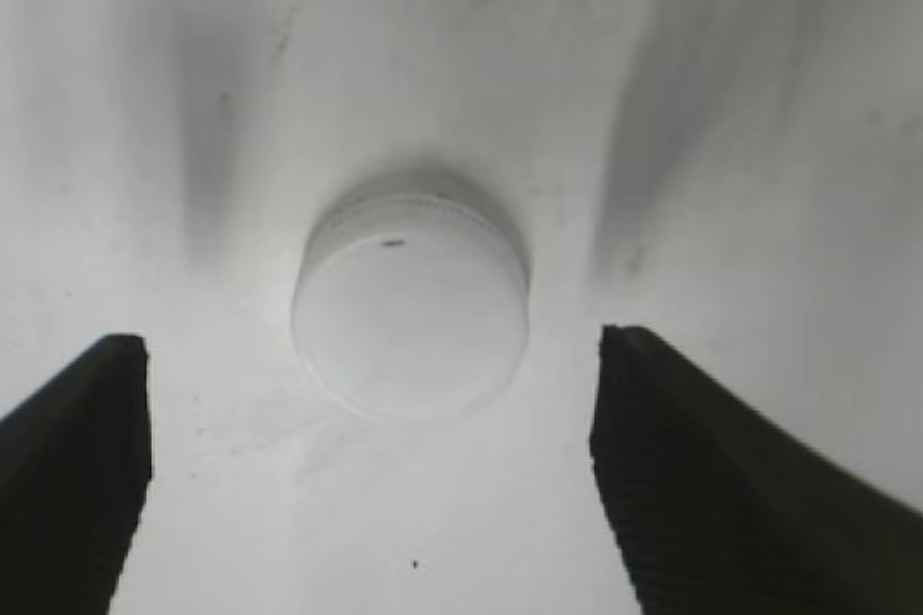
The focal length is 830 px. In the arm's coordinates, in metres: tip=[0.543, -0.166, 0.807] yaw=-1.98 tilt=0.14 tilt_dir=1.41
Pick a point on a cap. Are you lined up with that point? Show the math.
Cap: at (411, 300)
Where the gripper would land: (387, 321)
Offset right in the picture ≈ 0.004 m
Offset up in the picture ≈ 0.004 m
Picture right, in the arm's axes = (cos(yaw), sin(yaw)) = (cos(-1.98), sin(-1.98)) = (-0.398, -0.917)
Picture up, in the arm's axes = (-sin(yaw), cos(yaw)) = (0.917, -0.398)
Move = offset right × picture right + offset up × picture up = 0.004 × (-0.398, -0.917) + 0.004 × (0.917, -0.398) = (0.002, -0.005) m
New position = tip + move = (0.543, -0.166) + (0.002, -0.005) = (0.545, -0.171) m
Distance to move = √(0.002² + (-0.005)²) = 0.005 m
Lined up (within 0.02 m)? 0.005 < 0.02, so yes
